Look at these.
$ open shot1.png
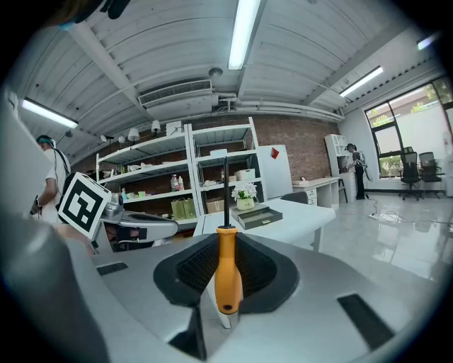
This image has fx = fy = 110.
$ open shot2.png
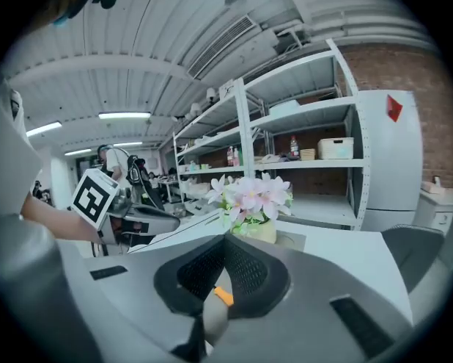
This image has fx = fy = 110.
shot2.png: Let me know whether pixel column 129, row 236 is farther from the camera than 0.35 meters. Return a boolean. False
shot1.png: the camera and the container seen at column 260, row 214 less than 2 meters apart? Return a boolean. True
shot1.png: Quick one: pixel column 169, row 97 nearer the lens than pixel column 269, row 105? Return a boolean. True
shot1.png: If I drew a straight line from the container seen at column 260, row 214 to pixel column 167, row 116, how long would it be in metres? They're about 2.38 meters apart.
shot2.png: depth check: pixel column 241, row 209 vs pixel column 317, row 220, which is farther Pixel column 317, row 220, by depth.
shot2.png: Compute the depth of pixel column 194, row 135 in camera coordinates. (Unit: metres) The depth is 2.41 meters.
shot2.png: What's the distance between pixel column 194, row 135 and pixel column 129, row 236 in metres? I get 2.59 meters.
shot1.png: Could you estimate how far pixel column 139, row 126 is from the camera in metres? Maybe 1.82 meters.
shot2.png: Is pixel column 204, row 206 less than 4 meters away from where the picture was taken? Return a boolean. True
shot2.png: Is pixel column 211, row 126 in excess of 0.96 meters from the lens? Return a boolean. True
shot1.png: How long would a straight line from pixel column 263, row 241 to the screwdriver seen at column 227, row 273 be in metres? That's roughly 0.06 meters.
